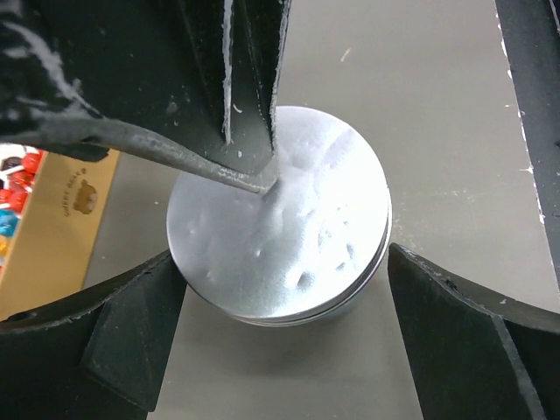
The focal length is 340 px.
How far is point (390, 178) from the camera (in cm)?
18.6
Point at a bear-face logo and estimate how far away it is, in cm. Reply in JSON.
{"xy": [86, 197], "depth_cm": 20.5}
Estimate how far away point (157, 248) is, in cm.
20.2
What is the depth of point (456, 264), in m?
0.164
